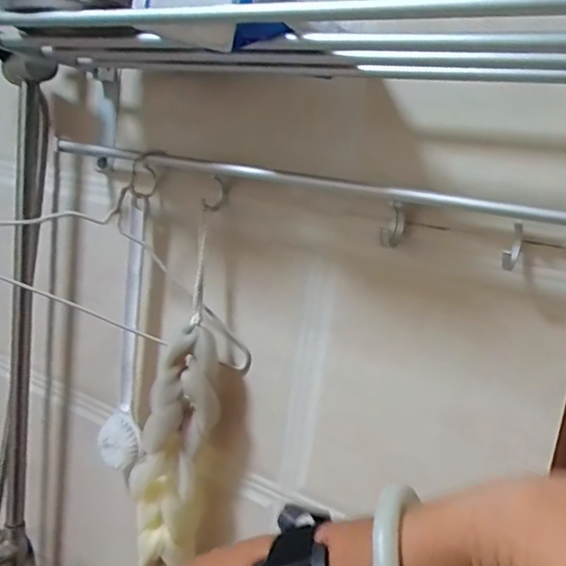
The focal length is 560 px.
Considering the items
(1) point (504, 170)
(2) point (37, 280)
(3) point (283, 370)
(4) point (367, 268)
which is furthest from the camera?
(2) point (37, 280)

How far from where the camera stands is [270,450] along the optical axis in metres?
0.60

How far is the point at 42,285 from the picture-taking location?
0.85 m

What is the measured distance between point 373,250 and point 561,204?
173mm

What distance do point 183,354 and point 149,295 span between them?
5.16 inches

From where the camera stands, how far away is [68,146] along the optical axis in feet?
2.11

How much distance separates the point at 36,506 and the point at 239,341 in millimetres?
507

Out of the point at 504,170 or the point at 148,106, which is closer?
the point at 504,170

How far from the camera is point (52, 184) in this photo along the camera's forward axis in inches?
32.36

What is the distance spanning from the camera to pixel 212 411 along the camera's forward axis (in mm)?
622

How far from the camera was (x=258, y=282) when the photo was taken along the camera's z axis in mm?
606

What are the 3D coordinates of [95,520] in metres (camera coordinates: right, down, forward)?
(-0.319, 0.405, 0.951)

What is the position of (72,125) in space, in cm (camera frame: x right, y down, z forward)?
(-30.2, -22.5, 80.2)

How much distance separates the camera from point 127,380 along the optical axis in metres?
0.72

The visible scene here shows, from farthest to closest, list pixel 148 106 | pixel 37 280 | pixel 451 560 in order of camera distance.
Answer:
pixel 37 280, pixel 148 106, pixel 451 560

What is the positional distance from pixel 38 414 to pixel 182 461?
0.36 m

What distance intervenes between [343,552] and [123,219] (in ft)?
1.66

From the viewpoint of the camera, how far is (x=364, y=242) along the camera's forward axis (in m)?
0.55

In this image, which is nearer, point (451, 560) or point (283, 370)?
point (451, 560)

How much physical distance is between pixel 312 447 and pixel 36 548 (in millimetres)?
585

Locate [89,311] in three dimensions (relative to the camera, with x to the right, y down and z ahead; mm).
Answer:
(-290, 43, 840)

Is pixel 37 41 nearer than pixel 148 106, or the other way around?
pixel 37 41

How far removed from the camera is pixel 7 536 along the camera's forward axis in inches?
32.37
